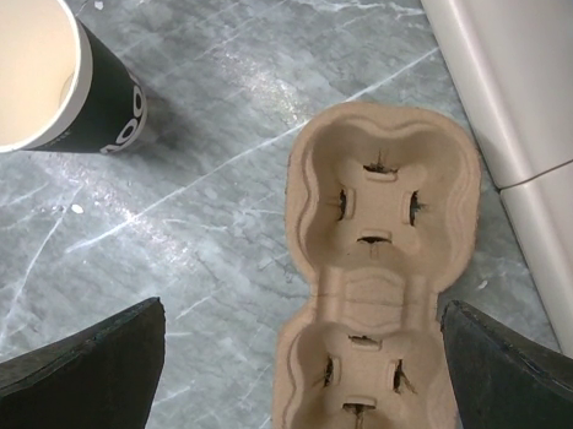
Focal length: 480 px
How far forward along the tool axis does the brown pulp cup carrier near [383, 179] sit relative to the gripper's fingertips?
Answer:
Roughly 146mm
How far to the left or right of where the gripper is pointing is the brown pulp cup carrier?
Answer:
43mm right
